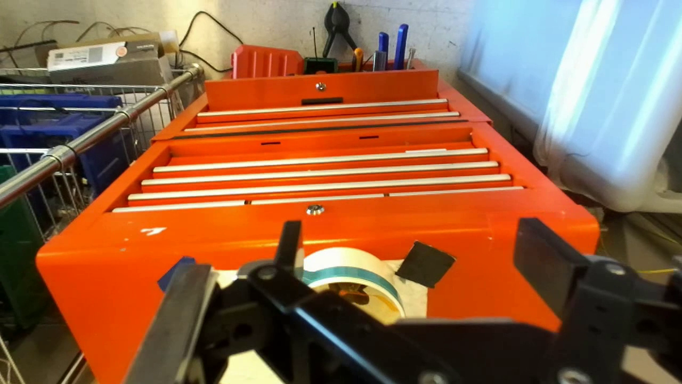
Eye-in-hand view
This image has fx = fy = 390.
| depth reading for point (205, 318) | 9.7 centimetres |
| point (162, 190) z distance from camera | 56.8 centimetres |
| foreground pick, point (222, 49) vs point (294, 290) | Point (294, 290) |
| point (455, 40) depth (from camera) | 123.6 centimetres |
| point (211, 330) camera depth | 10.1 centimetres |
